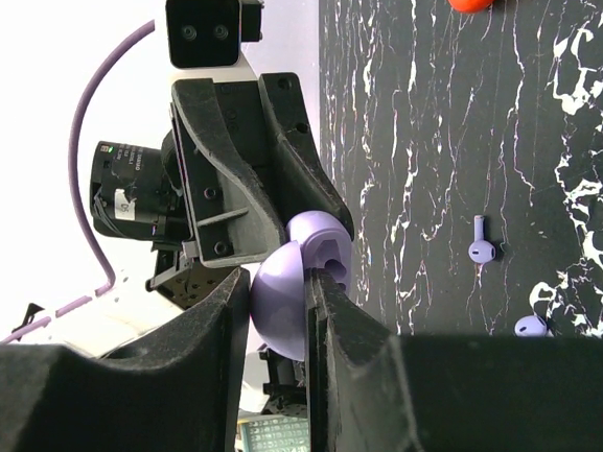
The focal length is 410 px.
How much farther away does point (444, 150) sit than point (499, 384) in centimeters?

about 29.8 centimeters

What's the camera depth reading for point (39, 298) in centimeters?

about 77.4 centimeters

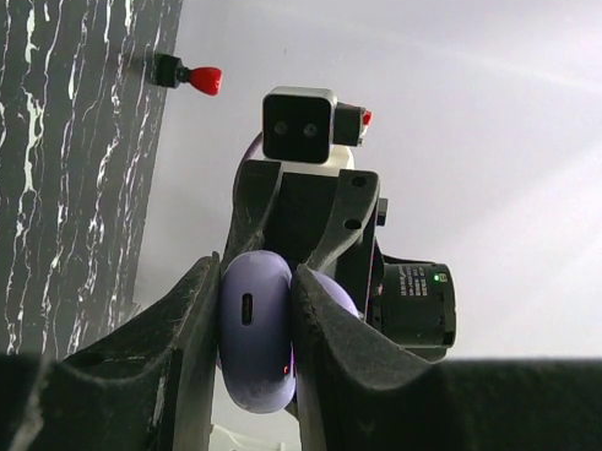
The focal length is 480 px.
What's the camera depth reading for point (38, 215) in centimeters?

about 31.4 centimeters

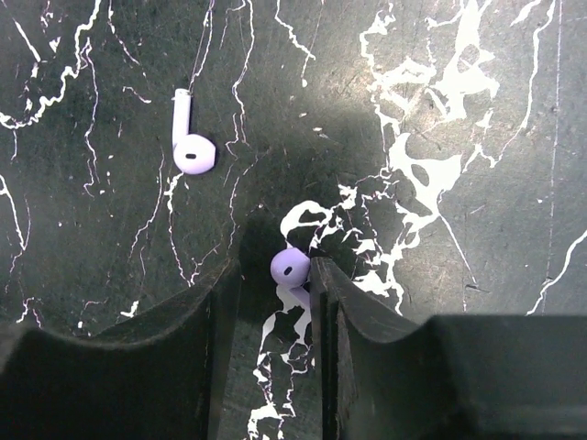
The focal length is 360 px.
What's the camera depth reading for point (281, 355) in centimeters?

about 16.7 centimeters

